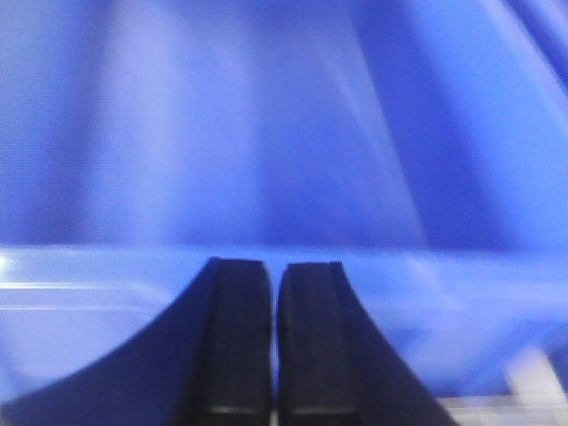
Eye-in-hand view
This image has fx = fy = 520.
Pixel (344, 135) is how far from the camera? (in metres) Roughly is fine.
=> 0.51 m
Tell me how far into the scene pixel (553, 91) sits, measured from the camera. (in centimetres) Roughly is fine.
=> 31 cm
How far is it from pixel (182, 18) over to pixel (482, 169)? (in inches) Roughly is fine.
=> 15 in
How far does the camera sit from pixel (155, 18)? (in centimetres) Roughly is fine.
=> 57 cm
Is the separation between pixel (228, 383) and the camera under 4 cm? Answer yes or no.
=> No
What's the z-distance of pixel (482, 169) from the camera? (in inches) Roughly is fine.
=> 15 in
